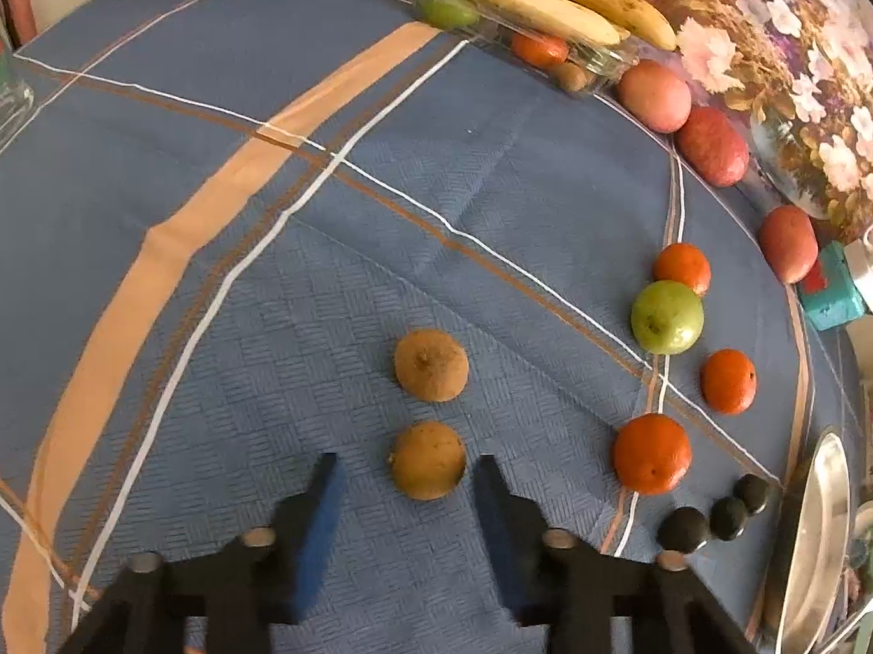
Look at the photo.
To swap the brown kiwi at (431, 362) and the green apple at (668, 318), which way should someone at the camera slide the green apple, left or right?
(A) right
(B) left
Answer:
B
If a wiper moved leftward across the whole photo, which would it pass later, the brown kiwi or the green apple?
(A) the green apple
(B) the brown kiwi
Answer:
B
